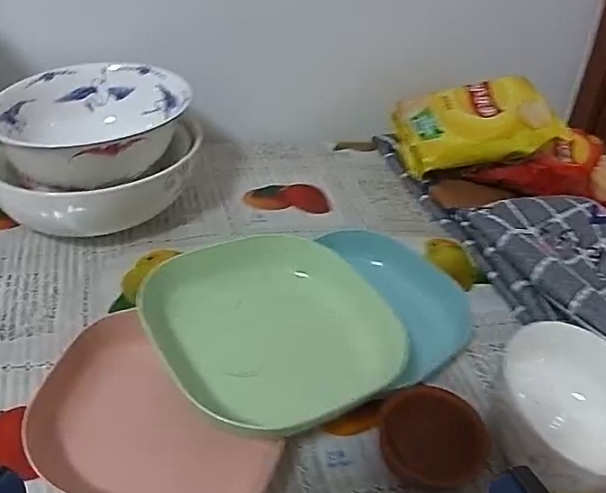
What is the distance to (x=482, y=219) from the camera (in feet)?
1.557

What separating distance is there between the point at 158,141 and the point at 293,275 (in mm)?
156

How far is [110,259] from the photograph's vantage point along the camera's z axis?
0.422m

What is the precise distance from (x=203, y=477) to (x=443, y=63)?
55.8cm

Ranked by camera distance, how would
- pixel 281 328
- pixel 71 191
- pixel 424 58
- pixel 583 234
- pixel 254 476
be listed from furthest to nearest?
1. pixel 424 58
2. pixel 583 234
3. pixel 71 191
4. pixel 281 328
5. pixel 254 476

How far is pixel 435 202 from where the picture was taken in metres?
0.550

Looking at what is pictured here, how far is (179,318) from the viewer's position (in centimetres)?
33.4

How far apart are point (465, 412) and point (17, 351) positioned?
0.296 m

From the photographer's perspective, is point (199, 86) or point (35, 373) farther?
point (199, 86)

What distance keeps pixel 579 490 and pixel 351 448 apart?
145mm

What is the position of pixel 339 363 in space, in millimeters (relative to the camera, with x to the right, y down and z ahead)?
(22, 69, 324)

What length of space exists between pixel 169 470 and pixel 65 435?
0.217ft

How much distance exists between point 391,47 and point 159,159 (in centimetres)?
31.3

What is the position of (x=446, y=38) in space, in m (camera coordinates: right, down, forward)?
(0.176, -0.255, 0.627)

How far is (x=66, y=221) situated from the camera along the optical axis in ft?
1.278

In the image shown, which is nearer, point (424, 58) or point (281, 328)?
point (281, 328)

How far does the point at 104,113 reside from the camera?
1.662ft

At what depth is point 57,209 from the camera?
377mm

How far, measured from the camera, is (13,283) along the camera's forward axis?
384mm

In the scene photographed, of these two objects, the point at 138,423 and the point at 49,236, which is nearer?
the point at 138,423

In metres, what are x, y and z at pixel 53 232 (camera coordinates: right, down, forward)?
(-0.195, -0.015, 0.405)

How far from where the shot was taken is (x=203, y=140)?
606mm

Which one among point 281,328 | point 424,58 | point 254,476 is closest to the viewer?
point 254,476
